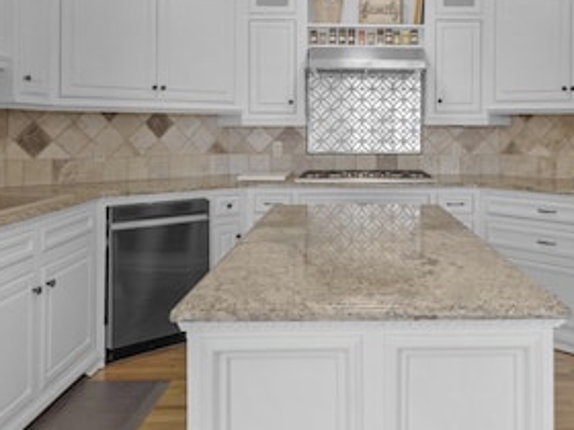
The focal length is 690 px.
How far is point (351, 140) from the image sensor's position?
4.60 meters

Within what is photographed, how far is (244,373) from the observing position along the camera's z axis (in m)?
1.47

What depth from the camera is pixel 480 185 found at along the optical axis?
4.11 metres

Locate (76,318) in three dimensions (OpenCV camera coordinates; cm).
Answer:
(-99, 48, 351)

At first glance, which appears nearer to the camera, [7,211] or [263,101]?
[7,211]

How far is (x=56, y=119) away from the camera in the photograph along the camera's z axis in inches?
162

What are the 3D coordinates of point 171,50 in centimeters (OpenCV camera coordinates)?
(-69, -100, 417)

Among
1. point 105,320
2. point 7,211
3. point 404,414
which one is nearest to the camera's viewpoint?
point 404,414

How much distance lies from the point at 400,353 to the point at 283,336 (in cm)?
24

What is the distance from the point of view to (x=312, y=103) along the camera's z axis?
4.55 metres

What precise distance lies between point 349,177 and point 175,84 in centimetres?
125

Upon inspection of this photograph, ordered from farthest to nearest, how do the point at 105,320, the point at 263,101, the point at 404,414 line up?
1. the point at 263,101
2. the point at 105,320
3. the point at 404,414

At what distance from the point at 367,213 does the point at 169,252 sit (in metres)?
1.65

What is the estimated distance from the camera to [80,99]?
382 cm

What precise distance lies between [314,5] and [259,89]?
0.68 metres

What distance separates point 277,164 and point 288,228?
257 centimetres

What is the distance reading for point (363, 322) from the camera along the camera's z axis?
57.3 inches

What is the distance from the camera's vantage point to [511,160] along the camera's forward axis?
4601mm

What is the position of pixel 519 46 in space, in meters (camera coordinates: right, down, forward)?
(1.46, -1.06, 4.11)

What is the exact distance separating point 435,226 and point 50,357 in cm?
188

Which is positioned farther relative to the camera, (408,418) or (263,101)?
(263,101)

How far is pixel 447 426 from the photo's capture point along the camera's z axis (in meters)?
1.45

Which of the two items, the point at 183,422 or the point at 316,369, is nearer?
the point at 316,369
